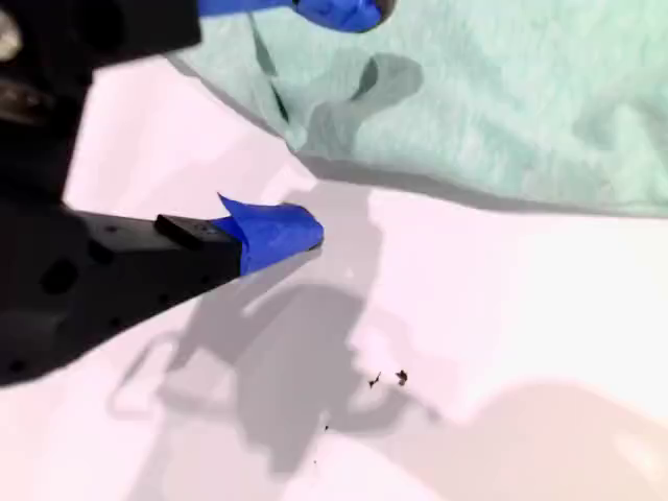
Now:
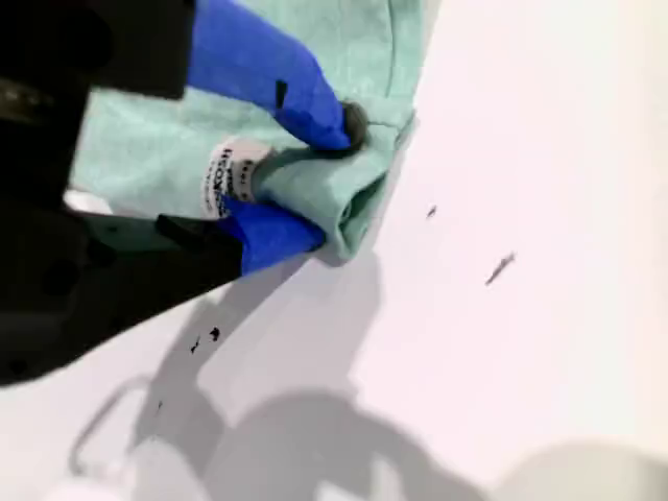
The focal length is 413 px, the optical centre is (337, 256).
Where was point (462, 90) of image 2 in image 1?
out of view
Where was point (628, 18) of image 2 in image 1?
out of view
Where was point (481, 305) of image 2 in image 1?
out of view
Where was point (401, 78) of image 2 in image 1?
out of view
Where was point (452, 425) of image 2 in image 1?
out of view
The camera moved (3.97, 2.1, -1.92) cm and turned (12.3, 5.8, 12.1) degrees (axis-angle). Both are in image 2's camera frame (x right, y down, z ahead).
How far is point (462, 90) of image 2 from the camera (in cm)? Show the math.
Match in image 1: out of view, so can't triangulate
Depth by eye ≈ 7.8 cm
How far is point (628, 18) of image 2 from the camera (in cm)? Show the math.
Match in image 1: out of view, so can't triangulate
Depth by eye ≈ 6.6 cm
